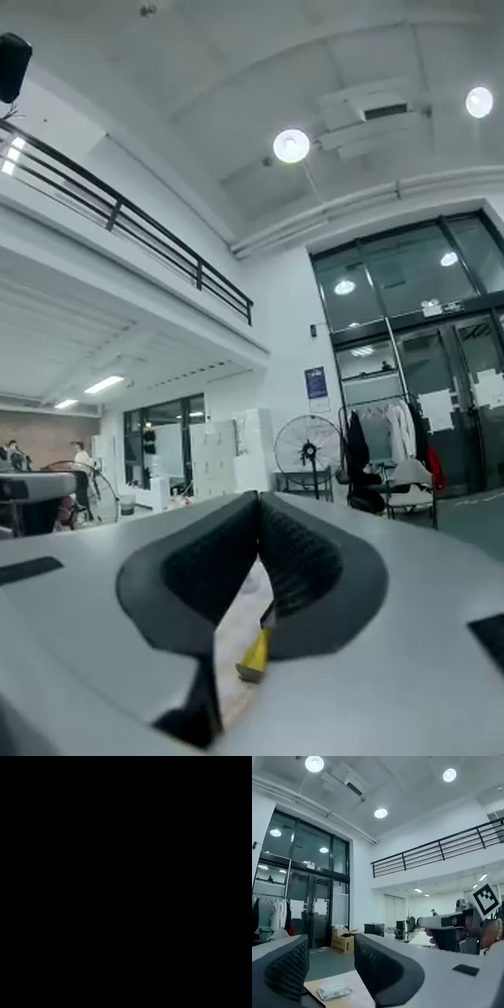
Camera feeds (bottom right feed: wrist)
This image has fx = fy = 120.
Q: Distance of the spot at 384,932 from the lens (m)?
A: Roughly 4.914 m.
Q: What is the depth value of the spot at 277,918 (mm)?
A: Approximately 2054 mm.
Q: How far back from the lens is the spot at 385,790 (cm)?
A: The spot at 385,790 sits about 463.5 cm away.
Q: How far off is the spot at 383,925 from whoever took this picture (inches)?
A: I'd say 194.3 in.
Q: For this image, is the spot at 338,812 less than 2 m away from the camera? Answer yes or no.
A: no
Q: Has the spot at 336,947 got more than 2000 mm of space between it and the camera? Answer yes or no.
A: yes
